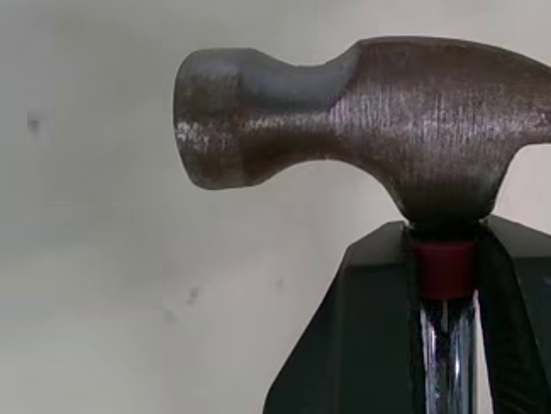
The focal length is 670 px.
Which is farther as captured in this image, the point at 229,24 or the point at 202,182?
the point at 229,24

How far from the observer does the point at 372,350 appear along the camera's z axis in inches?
2.67

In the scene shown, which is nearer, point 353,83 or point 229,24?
point 353,83

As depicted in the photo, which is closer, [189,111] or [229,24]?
[189,111]

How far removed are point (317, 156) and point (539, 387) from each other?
42mm

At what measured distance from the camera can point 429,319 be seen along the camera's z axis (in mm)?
95

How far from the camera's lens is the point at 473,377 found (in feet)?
0.331

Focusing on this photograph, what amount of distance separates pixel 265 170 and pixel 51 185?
0.265ft

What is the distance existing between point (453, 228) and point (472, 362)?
0.023 metres

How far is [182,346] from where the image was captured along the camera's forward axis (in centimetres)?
15.3

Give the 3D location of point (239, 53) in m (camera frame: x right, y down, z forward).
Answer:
(-0.005, -0.021, 0.092)

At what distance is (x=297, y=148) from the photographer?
88 mm

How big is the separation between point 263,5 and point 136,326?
8.0 centimetres

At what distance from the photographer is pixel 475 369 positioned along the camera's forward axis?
10.0 centimetres

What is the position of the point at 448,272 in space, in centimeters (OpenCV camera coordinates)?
(2.4, 0.9, 9.0)

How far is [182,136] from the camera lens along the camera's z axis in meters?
0.089

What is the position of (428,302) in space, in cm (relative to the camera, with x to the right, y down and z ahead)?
(2.2, 1.4, 9.4)

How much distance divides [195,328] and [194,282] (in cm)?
1.0

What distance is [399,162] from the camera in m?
0.086

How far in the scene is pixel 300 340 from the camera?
76 mm
